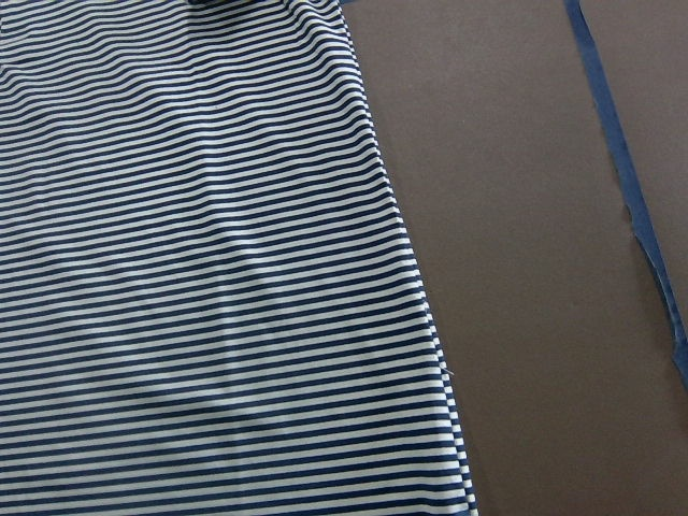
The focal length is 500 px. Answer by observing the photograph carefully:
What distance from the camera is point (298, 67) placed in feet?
1.05

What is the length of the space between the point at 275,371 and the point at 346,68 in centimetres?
18.7

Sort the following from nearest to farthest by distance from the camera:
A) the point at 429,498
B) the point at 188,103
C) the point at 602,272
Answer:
1. the point at 429,498
2. the point at 602,272
3. the point at 188,103

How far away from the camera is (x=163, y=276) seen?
0.978 feet

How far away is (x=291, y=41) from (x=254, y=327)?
0.615 ft

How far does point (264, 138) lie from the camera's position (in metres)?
0.31

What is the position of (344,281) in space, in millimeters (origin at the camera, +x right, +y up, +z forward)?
(0, -14, 280)

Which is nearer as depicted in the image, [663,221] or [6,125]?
[663,221]

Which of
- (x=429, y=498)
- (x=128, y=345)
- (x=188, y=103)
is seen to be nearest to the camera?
(x=429, y=498)

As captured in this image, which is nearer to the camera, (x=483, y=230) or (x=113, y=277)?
(x=483, y=230)

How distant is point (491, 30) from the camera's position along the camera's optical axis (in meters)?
0.31

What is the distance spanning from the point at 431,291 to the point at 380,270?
1.21 inches

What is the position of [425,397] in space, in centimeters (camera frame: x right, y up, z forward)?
(4.1, -7.2, 25.3)

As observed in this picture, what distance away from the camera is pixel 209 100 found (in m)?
0.33

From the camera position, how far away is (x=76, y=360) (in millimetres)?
292

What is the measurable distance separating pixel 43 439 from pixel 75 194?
15.0 cm

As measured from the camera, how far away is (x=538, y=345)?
0.26 meters

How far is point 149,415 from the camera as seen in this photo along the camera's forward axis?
278 mm

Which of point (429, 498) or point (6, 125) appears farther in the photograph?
point (6, 125)

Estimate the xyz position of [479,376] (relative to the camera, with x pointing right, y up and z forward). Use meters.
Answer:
(0.070, -0.063, 0.259)

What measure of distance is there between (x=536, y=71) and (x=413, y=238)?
0.13 meters

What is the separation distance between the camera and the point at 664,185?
0.27m

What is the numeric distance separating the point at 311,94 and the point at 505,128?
12.1 centimetres
